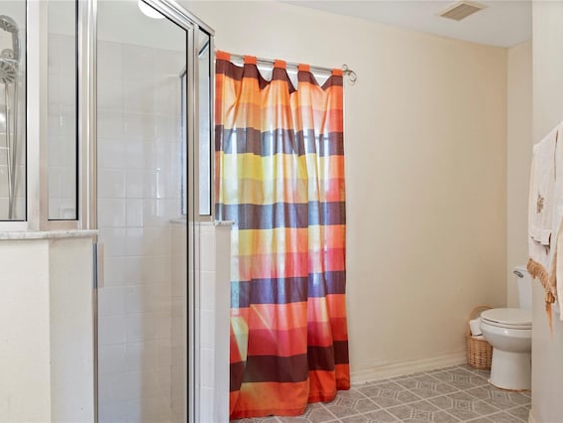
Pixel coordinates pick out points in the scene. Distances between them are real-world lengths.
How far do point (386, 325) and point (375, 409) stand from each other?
25.0 inches

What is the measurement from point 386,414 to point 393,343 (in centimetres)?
65

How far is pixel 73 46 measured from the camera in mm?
1231

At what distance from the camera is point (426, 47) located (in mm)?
3026

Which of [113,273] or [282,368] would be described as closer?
[113,273]

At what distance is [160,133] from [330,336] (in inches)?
61.0

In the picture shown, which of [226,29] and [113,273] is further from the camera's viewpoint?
[226,29]

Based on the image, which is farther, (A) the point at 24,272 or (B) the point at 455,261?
(B) the point at 455,261

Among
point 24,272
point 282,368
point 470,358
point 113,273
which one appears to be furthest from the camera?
point 470,358

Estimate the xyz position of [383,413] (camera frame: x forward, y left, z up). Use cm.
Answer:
(234, -57, -114)

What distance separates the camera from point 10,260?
3.41ft

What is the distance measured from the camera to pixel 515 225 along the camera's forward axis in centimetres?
323

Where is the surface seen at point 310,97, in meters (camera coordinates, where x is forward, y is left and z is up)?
(2.57, -0.18, 0.70)

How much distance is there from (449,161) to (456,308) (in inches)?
43.7

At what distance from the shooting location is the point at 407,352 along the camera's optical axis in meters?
2.96

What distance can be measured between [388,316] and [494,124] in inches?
68.6

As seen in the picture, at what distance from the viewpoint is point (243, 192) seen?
7.89 feet

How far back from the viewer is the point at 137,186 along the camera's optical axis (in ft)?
6.21

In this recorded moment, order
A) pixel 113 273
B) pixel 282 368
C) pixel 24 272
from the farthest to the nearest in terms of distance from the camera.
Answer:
pixel 282 368 → pixel 113 273 → pixel 24 272

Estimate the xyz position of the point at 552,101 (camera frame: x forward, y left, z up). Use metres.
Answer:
(1.84, -1.21, 0.49)

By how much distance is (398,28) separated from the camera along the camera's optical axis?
115 inches

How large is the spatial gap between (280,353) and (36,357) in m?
1.55

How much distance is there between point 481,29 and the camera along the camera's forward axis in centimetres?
294
